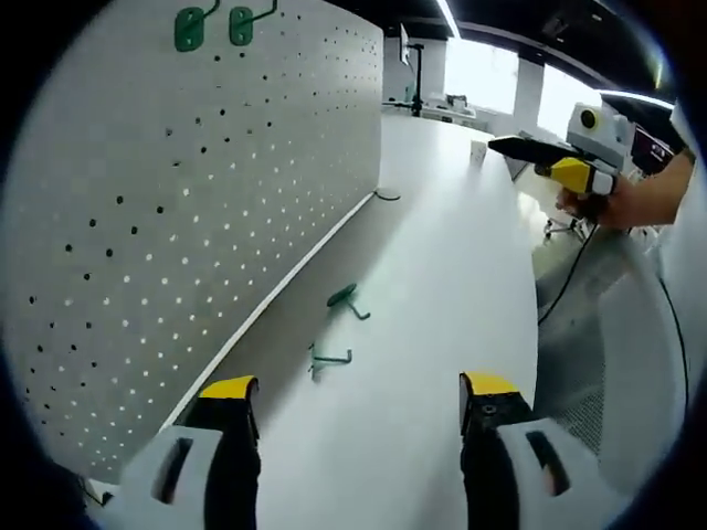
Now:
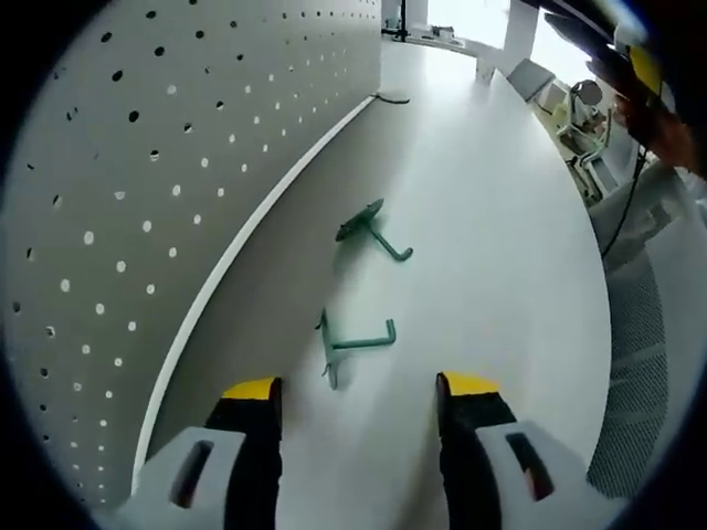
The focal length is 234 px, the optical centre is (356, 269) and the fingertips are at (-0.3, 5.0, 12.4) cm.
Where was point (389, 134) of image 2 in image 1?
[376, 232]
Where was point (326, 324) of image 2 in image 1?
[313, 347]
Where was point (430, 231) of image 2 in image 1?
[392, 302]
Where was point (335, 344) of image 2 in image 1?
[316, 357]
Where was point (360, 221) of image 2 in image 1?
[341, 297]
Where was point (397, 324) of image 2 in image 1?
[353, 352]
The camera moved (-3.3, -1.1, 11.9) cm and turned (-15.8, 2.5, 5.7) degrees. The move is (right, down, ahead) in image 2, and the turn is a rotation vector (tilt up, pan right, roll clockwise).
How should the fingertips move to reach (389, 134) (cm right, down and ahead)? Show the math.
Match in image 1: (376, 232)
Lens distortion: too large to triangulate
Depth by eye ≈ 24.4 cm
Right of the camera ≈ 3.9 cm
Down from the camera ≈ -16.1 cm
Offset = (right, down, depth) - fingertips = (3.9, -16.1, 24.4) - (-0.3, 5.0, 12.4) = (4.2, -21.1, 12.0) cm
Is that point where the fingertips would close? no
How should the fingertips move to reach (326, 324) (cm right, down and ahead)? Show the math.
Match in image 1: (313, 347)
Lens distortion: too large to triangulate
Depth by eye ≈ 13.5 cm
Right of the camera = (x - centre x) * depth / focal length = (326 - 356) * 13.5 / 234 = -1.7 cm
Down from the camera = (y - centre y) * depth / focal length = (324 - 269) * 13.5 / 234 = 3.2 cm
Offset = (right, down, depth) - fingertips = (-1.7, 3.2, 13.5) - (-0.3, 5.0, 12.4) = (-1.4, -1.8, 1.1) cm
Is that point where the fingertips would close? no
